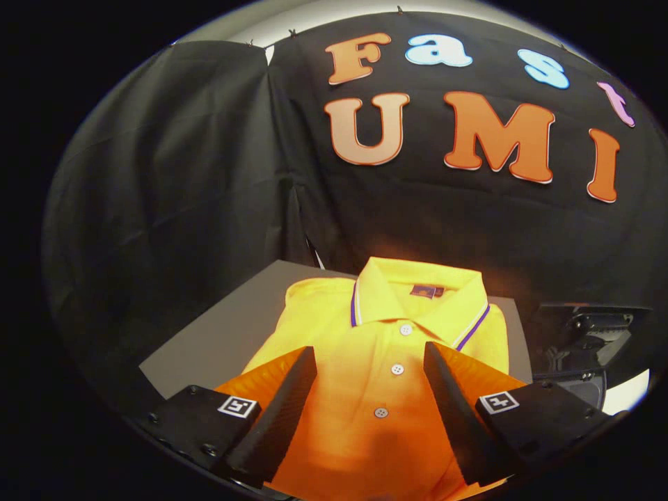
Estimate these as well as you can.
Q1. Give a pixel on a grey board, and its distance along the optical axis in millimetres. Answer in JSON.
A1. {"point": [218, 333], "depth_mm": 264}

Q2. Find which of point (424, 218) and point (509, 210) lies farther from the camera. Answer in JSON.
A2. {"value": "point (424, 218)"}

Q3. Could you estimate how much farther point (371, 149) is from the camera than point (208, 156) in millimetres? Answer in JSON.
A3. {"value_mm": 110}

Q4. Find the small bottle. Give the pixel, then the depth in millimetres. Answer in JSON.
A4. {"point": null, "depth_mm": null}

